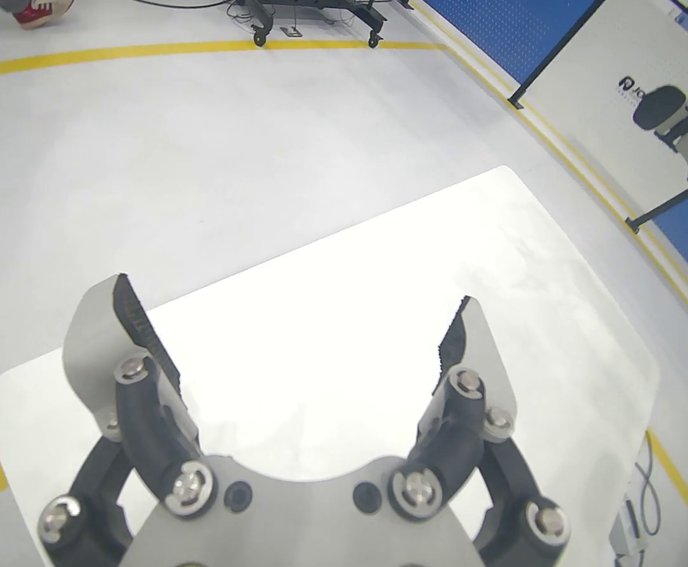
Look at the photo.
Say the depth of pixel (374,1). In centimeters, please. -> 258.9 centimeters
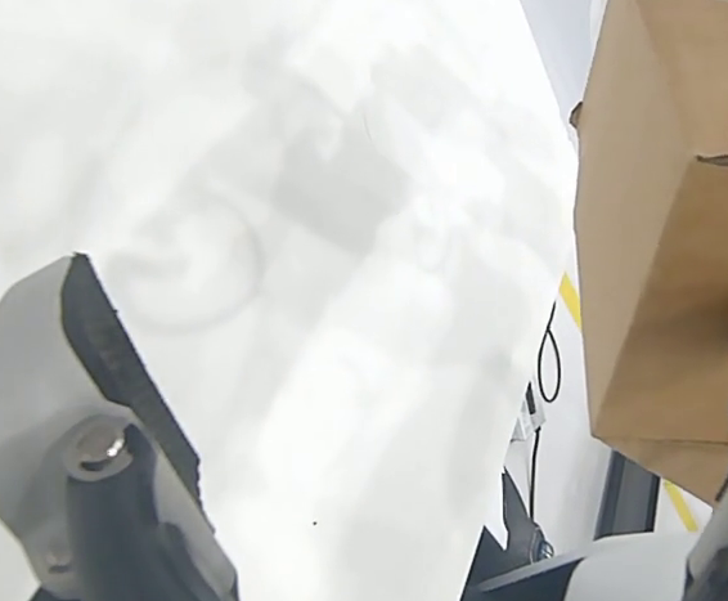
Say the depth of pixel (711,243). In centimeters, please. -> 10.0 centimeters
